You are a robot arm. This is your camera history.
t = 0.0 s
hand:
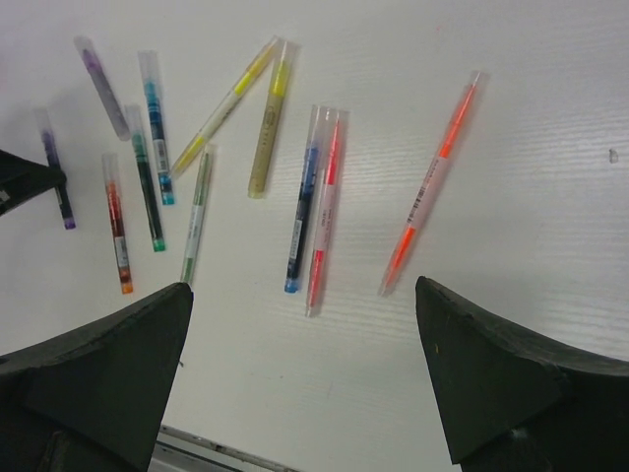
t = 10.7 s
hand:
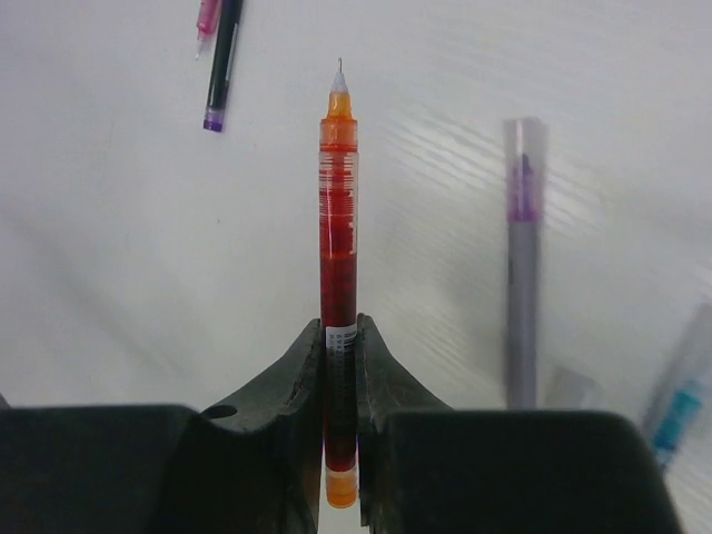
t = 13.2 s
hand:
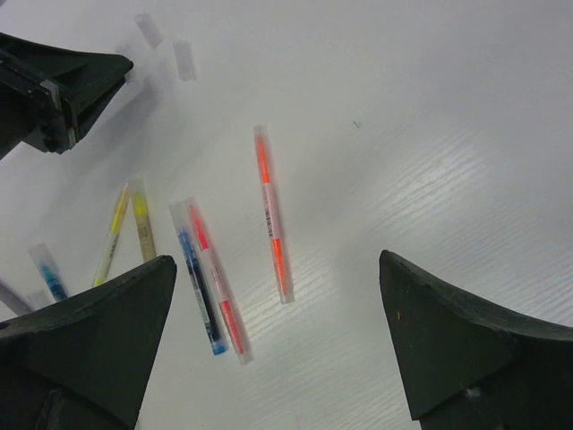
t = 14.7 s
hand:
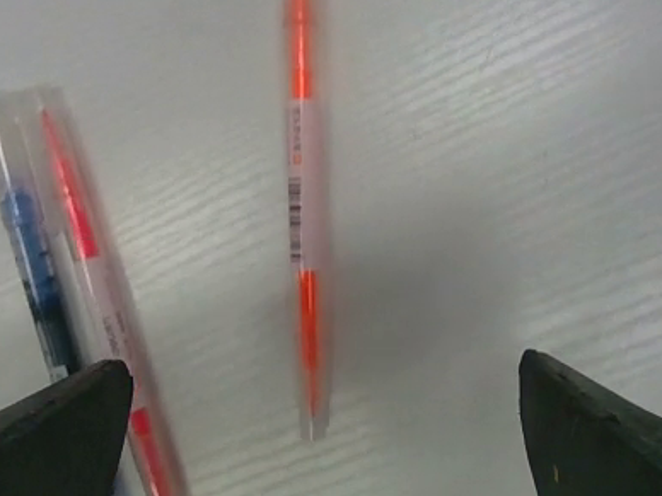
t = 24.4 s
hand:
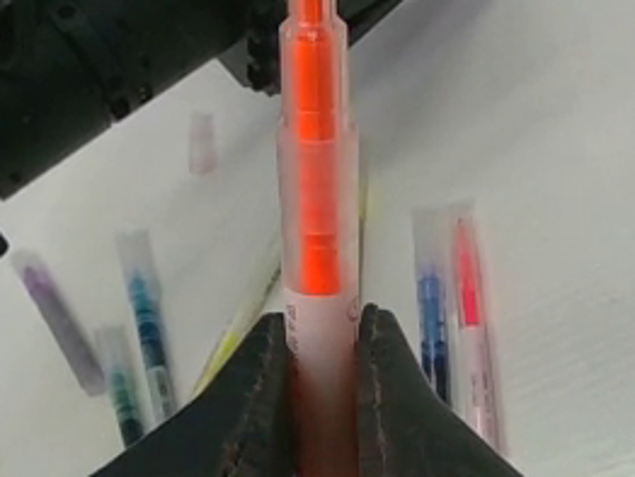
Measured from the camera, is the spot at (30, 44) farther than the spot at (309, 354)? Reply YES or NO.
YES.

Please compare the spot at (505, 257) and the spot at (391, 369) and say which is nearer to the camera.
The spot at (391, 369).

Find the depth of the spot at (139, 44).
~12.8 inches.

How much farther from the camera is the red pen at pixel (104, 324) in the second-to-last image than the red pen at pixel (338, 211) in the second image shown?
3.9 inches.

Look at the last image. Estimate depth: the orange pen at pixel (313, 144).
~4.7 inches.

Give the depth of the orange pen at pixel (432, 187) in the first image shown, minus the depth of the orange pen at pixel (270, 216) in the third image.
-2.1 inches.

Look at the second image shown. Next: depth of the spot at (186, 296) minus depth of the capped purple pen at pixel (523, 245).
~4.2 inches.

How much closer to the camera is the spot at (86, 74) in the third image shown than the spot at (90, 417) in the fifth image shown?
8.3 inches.

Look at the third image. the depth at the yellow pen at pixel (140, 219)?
~13.4 inches.

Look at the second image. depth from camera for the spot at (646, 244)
~6.0 inches.

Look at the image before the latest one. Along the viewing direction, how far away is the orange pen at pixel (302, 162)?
~7.9 inches.

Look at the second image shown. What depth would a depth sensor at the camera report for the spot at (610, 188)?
~6.2 inches.

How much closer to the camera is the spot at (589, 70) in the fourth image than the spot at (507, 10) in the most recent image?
8.1 inches.

